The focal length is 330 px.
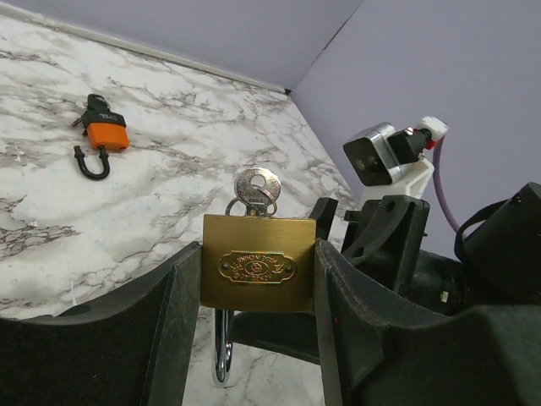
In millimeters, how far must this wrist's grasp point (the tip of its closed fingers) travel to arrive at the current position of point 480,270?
159

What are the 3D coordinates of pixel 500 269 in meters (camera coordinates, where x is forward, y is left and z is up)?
(0.204, -0.141, -0.038)

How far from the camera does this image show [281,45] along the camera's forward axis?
74.1 cm

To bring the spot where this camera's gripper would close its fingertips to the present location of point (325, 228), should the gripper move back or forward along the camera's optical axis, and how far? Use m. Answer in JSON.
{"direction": "forward", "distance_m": 0.120}

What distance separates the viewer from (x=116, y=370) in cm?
6.5

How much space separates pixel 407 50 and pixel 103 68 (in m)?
0.57

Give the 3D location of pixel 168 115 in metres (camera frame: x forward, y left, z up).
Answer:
(0.503, 0.160, 0.140)

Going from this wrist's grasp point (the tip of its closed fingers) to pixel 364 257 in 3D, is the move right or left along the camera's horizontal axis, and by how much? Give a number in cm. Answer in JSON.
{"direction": "right", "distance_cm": 5.7}

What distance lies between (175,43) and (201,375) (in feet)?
1.86

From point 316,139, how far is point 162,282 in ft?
2.36

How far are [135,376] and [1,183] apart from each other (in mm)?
320

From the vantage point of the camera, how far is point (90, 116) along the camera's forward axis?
37.4 centimetres

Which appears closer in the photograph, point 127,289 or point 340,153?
point 127,289

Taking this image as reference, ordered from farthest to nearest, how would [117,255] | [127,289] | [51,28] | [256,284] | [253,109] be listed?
1. [253,109]
2. [51,28]
3. [117,255]
4. [256,284]
5. [127,289]

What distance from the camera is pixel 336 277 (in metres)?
0.10

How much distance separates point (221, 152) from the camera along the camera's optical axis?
0.53 metres

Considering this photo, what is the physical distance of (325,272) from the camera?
11.3 centimetres

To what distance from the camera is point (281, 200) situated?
552 millimetres

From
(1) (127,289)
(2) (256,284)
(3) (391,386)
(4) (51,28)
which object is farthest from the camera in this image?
(4) (51,28)

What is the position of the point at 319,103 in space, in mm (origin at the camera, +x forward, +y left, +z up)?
(834, -115, 261)

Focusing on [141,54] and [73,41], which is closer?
[73,41]

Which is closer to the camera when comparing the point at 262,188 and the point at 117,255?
the point at 262,188

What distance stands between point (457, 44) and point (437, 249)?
1.283 ft

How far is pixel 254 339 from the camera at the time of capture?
0.17m

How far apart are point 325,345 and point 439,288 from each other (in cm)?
14.1

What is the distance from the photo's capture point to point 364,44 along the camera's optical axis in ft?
2.44

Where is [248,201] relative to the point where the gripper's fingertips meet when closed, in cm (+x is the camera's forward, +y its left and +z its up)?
(0.5, 0.5, 2.1)
